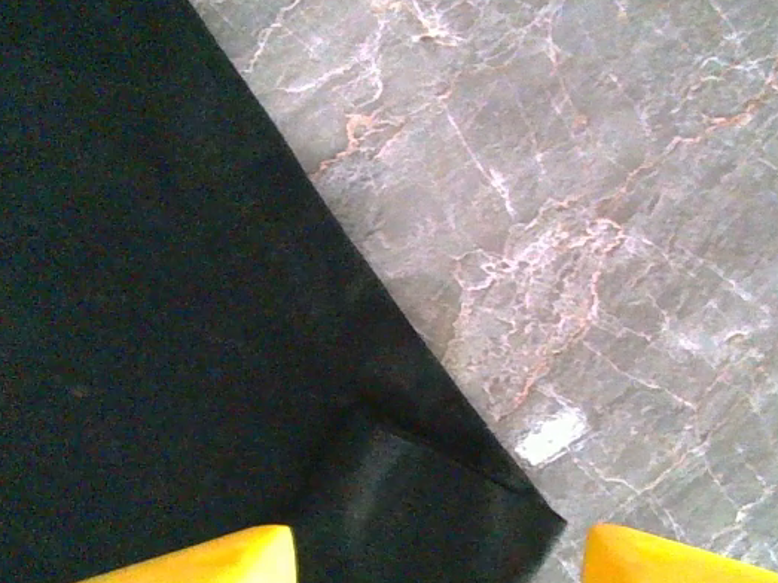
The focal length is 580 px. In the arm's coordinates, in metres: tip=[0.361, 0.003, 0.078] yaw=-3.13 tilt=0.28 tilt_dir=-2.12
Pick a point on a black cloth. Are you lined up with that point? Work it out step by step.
Black cloth: at (188, 368)
Going straight down, the gripper lands at: (404, 415)
Error right in the picture ≈ -0.053 m
Error up in the picture ≈ 0.016 m
Picture right, in the arm's axes = (cos(yaw), sin(yaw)) = (cos(-3.13), sin(-3.13)) = (-1.000, -0.012)
Picture up, in the arm's axes = (-sin(yaw), cos(yaw)) = (0.012, -1.000)
Move = error right · picture right + error up · picture up = -0.053 · (-1.000, -0.012) + 0.016 · (0.012, -1.000) = (0.053, -0.015) m
Target = tip + move = (0.361, 0.003) + (0.053, -0.015) = (0.414, -0.012) m
Length of the move = √(0.053² + (-0.015)²) = 0.055 m
Lined up (within 0.02 m)? 0.055 ≥ 0.02, so no
